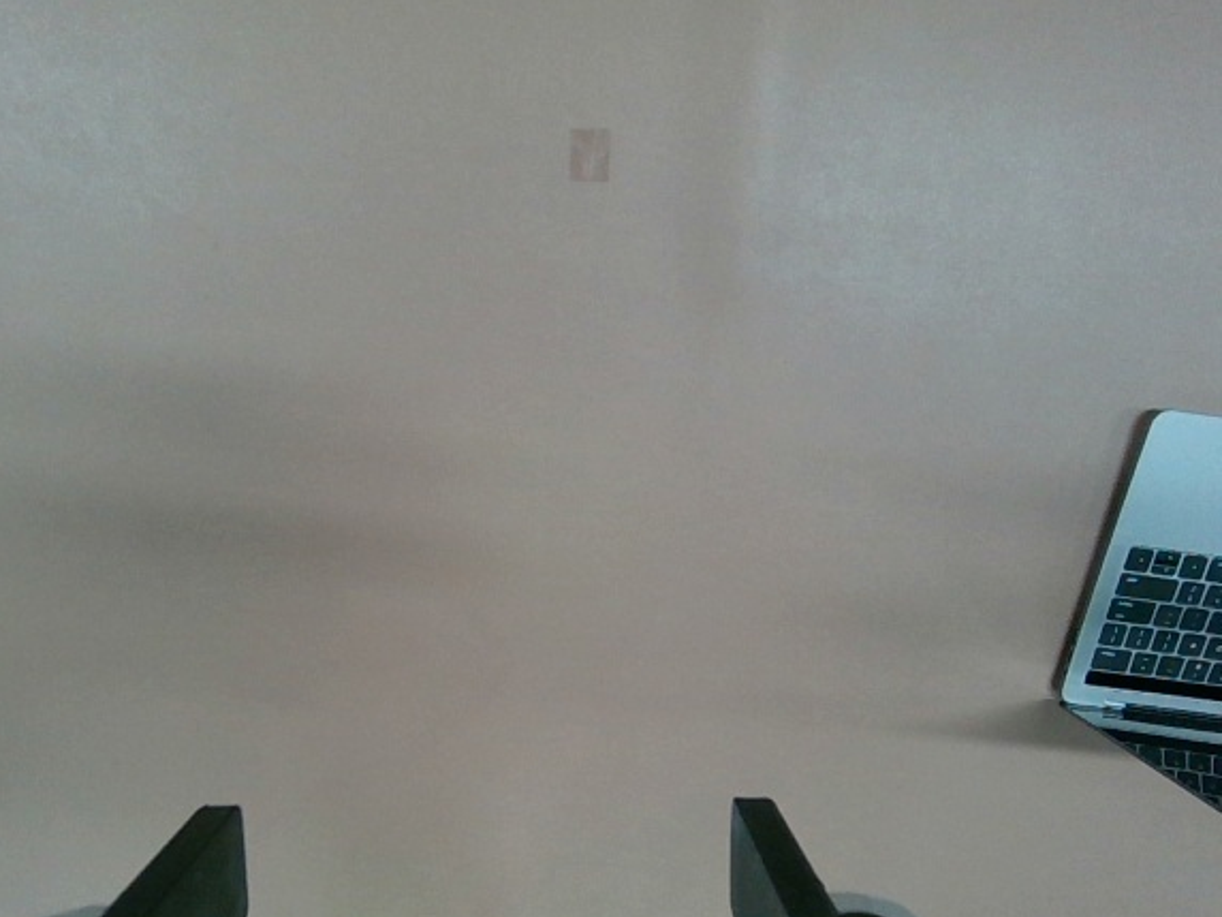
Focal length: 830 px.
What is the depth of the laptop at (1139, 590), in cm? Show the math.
Real size ~ 21.5 cm
Opposite edges: (1139, 424), (1139, 755)
Size in pixels = 755 - 424 = 331 px
Distance from the camera = focal length * real size / size in pixels = 830 * 21.5 / 331 = 53.9 cm
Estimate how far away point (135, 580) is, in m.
0.56
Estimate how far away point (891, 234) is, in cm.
49.9
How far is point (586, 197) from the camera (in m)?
0.49
